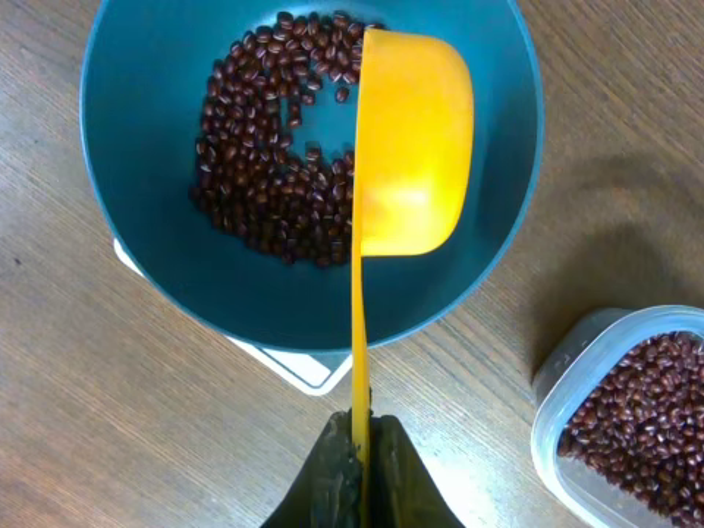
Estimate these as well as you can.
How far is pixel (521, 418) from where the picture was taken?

30.1 centimeters

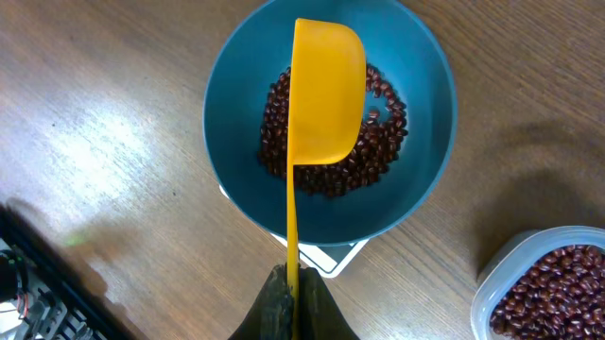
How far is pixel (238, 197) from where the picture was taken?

23.0 centimeters

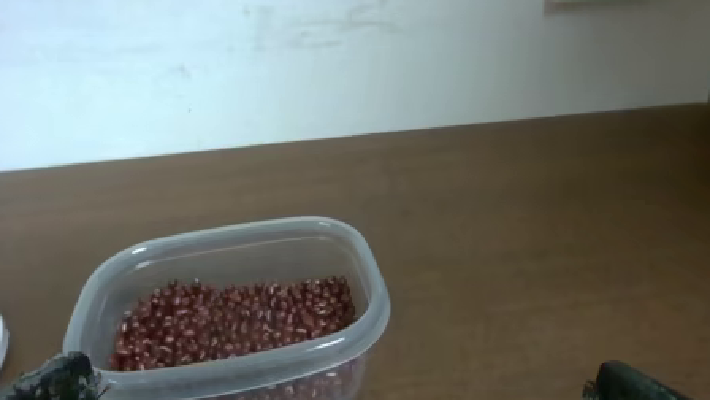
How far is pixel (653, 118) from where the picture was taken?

63.9 centimeters

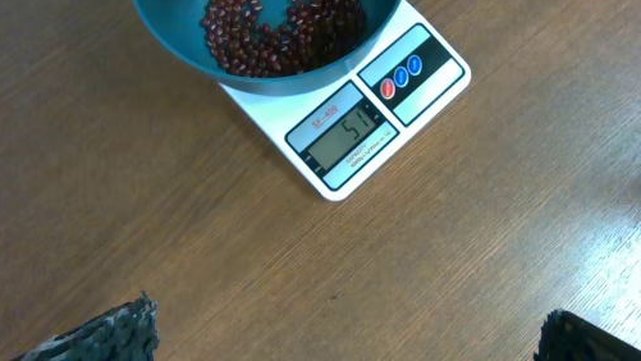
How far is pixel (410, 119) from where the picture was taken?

31.2 centimeters

